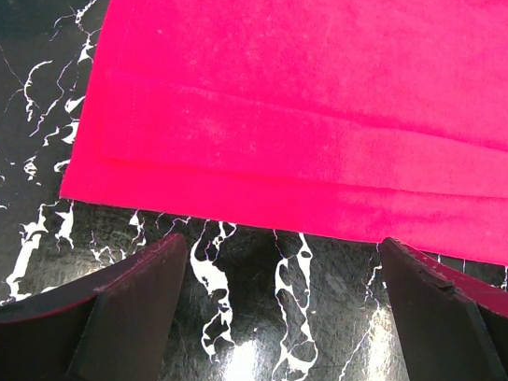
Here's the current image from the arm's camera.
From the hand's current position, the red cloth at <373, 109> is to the right.
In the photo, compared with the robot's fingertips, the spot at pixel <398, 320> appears lower.
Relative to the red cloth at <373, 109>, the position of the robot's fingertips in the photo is lower.
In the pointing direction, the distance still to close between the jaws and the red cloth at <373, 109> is 152 millimetres.
